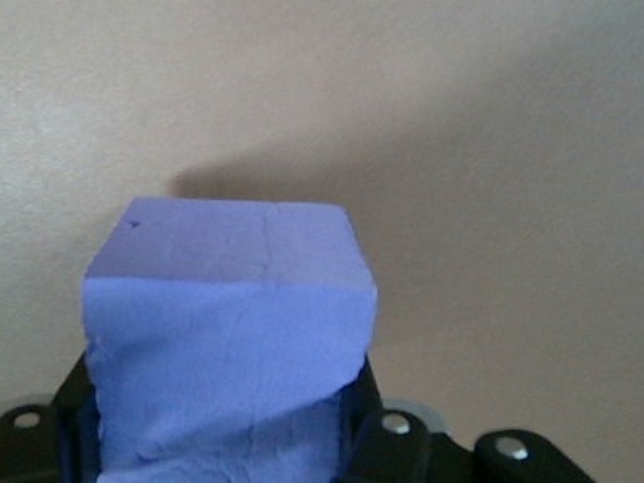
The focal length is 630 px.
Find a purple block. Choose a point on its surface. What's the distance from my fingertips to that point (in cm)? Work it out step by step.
Where the fingertips would meet: pixel (227, 385), depth ≈ 16.4 cm
Purple block: pixel (231, 310), depth ≈ 12.4 cm
Ahead = object depth − fingertip depth = 12.4 − 16.4 = -4.0 cm
Right of the fingertips ≈ 0.3 cm
Down from the fingertips ≈ -3.0 cm
Distance = √(ahead² + right² + down²) = √((-4.0)² + 0.3² + (-3.0)²) = 5.0 cm
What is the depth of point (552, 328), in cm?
20.4
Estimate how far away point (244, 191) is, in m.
0.198
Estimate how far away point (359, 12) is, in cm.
18.9
